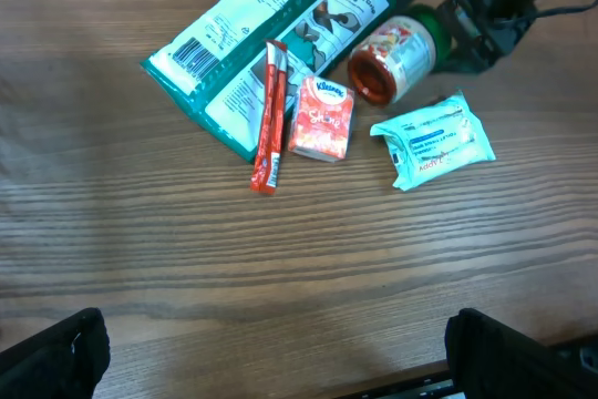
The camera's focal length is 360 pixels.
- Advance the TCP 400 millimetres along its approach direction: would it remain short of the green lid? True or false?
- false
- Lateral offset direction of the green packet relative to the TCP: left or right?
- left
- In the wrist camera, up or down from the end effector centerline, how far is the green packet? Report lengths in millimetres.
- up by 34 millimetres
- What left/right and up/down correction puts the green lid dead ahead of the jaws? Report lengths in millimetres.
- right by 147 millimetres and up by 64 millimetres
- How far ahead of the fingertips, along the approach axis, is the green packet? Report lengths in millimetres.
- 295 millimetres
